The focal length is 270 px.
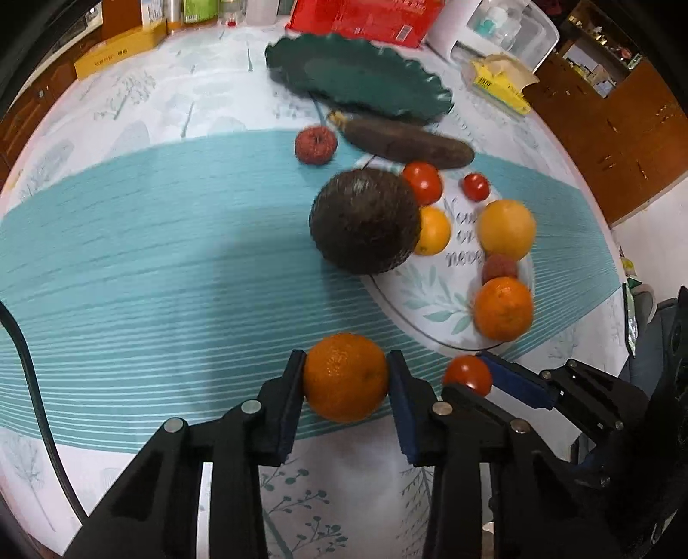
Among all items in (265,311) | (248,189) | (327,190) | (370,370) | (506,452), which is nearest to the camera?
(506,452)

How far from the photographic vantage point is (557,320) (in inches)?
8.32

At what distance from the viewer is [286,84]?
0.713 ft

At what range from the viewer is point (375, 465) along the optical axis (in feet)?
0.429

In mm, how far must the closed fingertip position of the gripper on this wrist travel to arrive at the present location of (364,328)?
31

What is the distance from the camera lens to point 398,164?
0.687 feet

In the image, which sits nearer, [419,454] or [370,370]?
[419,454]

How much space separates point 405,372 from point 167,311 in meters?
0.131

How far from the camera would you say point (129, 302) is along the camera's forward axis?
0.122 meters

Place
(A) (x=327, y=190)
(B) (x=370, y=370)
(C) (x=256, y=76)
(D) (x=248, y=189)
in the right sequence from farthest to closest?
(C) (x=256, y=76), (D) (x=248, y=189), (A) (x=327, y=190), (B) (x=370, y=370)

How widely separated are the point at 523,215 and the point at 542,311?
0.339 ft

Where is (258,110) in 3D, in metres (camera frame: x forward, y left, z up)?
(0.194, 0.078, 0.167)

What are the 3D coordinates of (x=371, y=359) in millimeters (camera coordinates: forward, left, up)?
(105, -12, -28)

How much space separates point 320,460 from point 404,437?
0.244 ft

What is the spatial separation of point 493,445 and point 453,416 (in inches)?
0.67

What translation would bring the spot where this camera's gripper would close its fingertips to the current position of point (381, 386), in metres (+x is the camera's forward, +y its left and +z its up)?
(-0.026, -0.017, -0.005)

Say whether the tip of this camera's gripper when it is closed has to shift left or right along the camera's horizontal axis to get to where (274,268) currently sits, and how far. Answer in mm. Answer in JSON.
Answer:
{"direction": "left", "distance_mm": 40}

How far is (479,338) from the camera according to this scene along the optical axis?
0.576 ft

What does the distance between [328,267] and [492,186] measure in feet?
0.718

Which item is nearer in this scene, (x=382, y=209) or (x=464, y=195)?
(x=382, y=209)

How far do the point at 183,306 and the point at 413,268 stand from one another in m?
0.150

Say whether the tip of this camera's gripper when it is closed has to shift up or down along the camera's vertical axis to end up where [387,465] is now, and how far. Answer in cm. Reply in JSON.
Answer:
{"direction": "down", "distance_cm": 6.9}

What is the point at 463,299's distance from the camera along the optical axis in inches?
7.15

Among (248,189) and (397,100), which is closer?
(248,189)

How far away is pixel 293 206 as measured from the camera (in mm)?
170

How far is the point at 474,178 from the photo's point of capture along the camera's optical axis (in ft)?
0.672

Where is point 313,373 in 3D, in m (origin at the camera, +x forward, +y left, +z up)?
(0.101, 0.011, -0.032)
